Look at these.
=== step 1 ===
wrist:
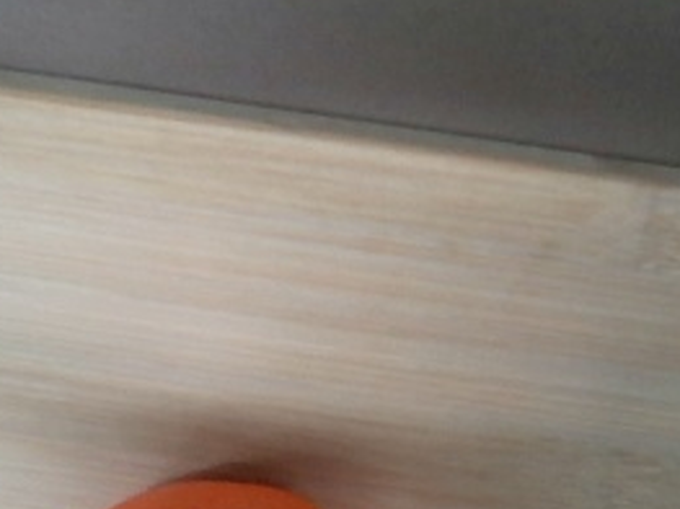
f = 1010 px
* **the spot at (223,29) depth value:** 18.7 centimetres.
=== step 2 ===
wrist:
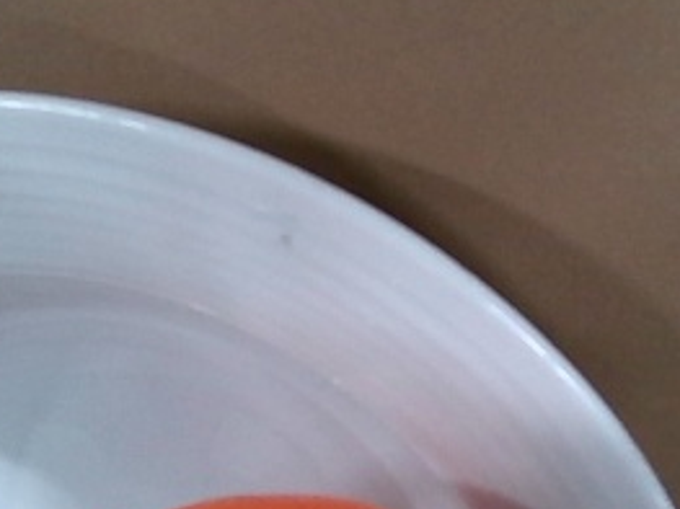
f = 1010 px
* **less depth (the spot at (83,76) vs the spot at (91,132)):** The spot at (91,132).
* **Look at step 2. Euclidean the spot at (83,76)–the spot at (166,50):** 1.6 centimetres.
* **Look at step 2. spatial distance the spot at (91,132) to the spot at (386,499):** 8.3 centimetres.
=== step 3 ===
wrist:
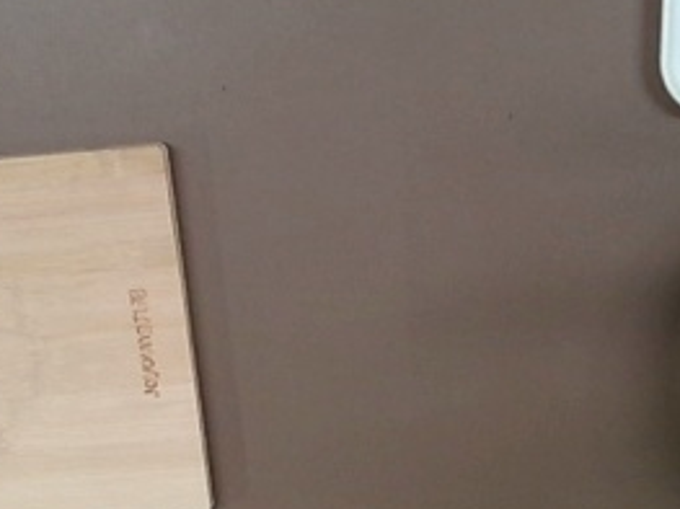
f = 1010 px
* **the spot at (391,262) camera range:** 61.1 centimetres.
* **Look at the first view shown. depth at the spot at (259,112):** 18.8 centimetres.
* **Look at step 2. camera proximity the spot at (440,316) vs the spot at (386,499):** The spot at (440,316).
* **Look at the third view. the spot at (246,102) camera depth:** 59.0 centimetres.
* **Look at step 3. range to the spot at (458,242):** 60.8 centimetres.
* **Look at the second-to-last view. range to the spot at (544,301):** 16.4 centimetres.
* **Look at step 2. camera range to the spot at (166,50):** 16.3 centimetres.
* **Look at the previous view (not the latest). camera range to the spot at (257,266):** 14.7 centimetres.
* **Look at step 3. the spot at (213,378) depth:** 62.9 centimetres.
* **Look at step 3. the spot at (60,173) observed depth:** 58.7 centimetres.
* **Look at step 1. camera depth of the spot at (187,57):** 19.0 centimetres.
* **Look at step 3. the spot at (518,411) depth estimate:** 63.3 centimetres.
